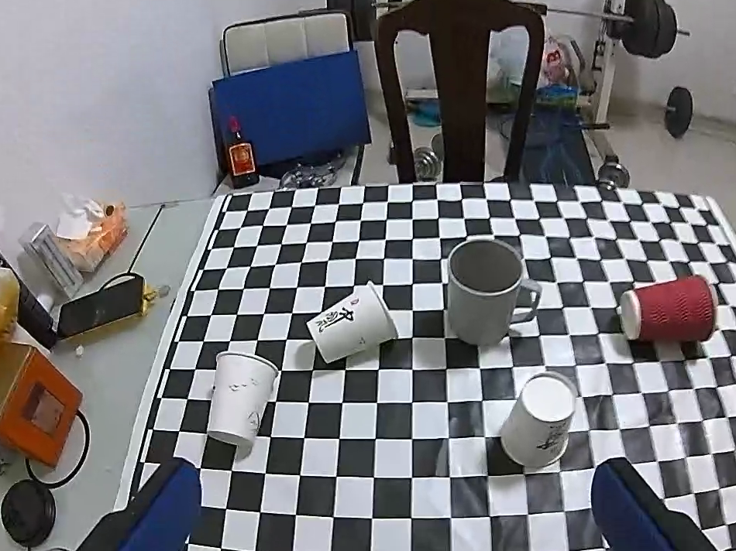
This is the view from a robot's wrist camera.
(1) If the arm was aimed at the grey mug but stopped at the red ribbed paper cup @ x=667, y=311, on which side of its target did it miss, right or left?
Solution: Right
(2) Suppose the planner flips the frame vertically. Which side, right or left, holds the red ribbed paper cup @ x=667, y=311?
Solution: Right
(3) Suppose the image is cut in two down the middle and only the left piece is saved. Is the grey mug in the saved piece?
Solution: No
